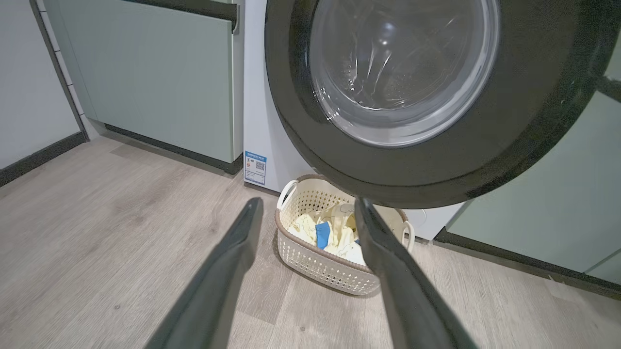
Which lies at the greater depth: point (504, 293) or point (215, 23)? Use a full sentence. Of the two, point (504, 293) and point (215, 23), the farther is point (504, 293).
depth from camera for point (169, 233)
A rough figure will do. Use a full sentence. The distance between the camera and point (169, 233) comes out to 0.62 m.
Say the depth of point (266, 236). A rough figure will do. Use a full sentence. The depth of point (266, 236) is 0.65 m.
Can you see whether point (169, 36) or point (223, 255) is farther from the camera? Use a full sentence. Of point (169, 36) and point (223, 255), the one farther from the camera is point (169, 36).
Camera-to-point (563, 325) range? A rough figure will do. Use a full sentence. Point (563, 325) has a depth from the camera of 0.58 m.
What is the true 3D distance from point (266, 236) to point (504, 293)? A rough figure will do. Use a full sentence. The real-world distance between point (266, 236) and point (504, 293) is approximately 0.68 m.
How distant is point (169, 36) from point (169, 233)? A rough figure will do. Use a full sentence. Point (169, 36) lies at a distance from point (169, 233) of about 0.50 m.
